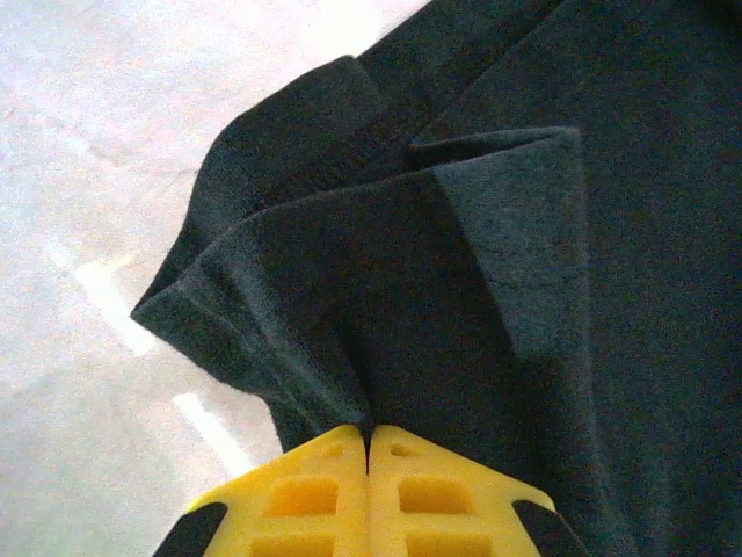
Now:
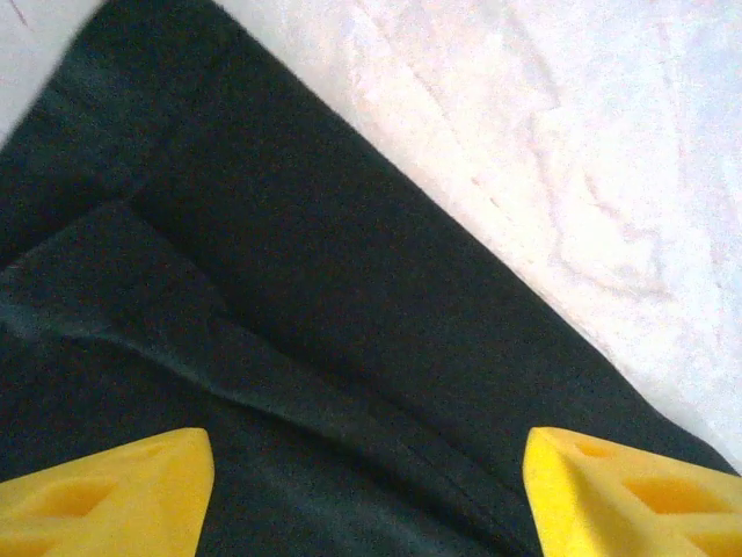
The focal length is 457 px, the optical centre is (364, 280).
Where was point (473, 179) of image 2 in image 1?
out of view
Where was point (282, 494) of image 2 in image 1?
out of view
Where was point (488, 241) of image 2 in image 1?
out of view
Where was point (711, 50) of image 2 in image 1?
out of view
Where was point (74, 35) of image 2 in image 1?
out of view
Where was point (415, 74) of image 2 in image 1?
out of view
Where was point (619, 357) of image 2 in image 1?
out of view
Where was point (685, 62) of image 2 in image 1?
out of view
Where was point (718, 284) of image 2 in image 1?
out of view
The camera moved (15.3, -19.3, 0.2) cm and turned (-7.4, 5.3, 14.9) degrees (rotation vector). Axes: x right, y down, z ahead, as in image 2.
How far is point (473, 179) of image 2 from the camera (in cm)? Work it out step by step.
Match in image 1: out of view, so can't triangulate
Depth ≈ 14.7 cm
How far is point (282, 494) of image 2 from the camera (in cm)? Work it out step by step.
Match in image 1: out of view, so can't triangulate
Depth ≈ 14.9 cm
